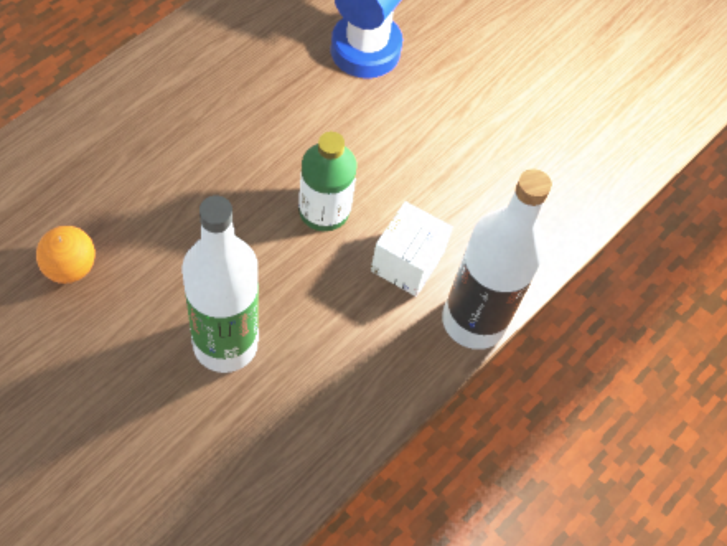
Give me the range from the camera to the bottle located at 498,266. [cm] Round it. 101cm
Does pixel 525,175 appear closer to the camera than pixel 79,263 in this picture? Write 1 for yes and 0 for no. 1
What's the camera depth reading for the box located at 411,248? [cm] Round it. 115cm
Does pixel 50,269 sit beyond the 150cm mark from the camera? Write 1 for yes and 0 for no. 0
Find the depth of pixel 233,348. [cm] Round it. 108cm
